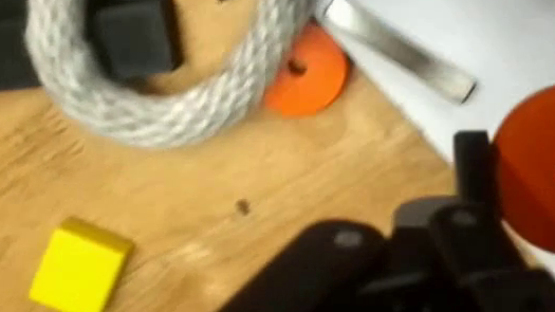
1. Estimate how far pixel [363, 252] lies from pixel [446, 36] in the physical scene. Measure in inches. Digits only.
6.5
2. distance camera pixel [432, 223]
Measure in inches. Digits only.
4.9
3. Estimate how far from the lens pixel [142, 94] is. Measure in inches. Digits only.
11.8
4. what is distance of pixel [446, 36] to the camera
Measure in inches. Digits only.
10.4
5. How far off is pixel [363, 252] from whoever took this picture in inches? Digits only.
4.6
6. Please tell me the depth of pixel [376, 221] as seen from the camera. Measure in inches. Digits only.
12.2
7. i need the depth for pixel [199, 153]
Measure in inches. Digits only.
12.3
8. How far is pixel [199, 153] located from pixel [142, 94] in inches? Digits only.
1.2
